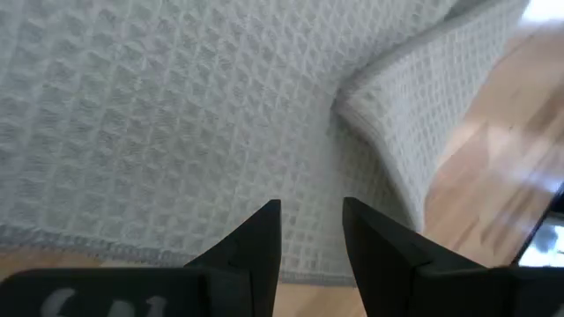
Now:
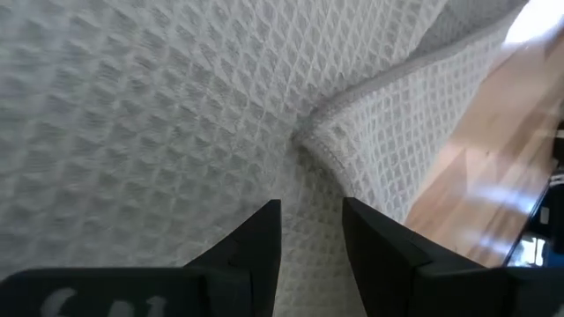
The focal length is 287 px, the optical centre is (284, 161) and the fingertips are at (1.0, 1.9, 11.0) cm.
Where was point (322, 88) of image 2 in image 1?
[348, 57]
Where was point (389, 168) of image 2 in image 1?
[416, 128]
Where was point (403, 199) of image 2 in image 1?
[430, 157]
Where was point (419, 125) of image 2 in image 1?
[440, 90]
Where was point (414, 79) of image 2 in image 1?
[434, 47]
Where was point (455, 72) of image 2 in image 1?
[471, 39]
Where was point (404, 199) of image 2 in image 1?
[430, 157]
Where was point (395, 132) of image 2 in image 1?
[420, 96]
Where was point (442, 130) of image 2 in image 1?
[460, 95]
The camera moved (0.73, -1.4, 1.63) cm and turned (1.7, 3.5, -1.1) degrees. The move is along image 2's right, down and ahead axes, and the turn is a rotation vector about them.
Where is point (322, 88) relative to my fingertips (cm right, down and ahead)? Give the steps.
Match in image 1: (348, 57)
Lens distortion: small
Without the rotation = (348, 57) rotated by (-1.7, -3.5, 1.1) degrees = (331, 69)
Parallax in y = 69 - 88 = -19 px
Pixels from centre = 69 - 161 = -92 px
Depth = (focal length * move down - pixels from centre * move ahead) / parallax = (287 * (-1.4) - (-92) * 1.63) / (-19) = (-401.8 - (-149.96)) / (-19) = -251.84 / (-19) = 13.3 cm
Right of the camera = (x - centre x) * depth / focal length = (322 - 284) * 13.3 / 287 = 1.8 cm
Down from the camera = (y - centre y) * depth / focal length = (88 - 161) * 13.3 / 287 = -3.4 cm
Offset = (right, down, depth) - fingertips = (1.8, -3.4, 13.3) - (1.0, 1.9, 11.0) = (0.8, -5.3, 2.3) cm
Would closing now pinch that exact spot? no
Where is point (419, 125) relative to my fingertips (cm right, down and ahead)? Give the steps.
Match in image 1: (440, 90)
Lens distortion: small, but the parallax is too slight for a reliable depth
Estimated depth ≈ 17.0 cm
Right of the camera = (x - centre x) * depth / focal length = (419 - 284) * 17.0 / 287 = 8.0 cm
Down from the camera = (y - centre y) * depth / focal length = (125 - 161) * 17.0 / 287 = -2.1 cm
Offset = (right, down, depth) - fingertips = (8.0, -2.1, 17.0) - (1.0, 1.9, 11.0) = (7.0, -4.0, 6.0) cm
Would closing now pinch that exact spot? no
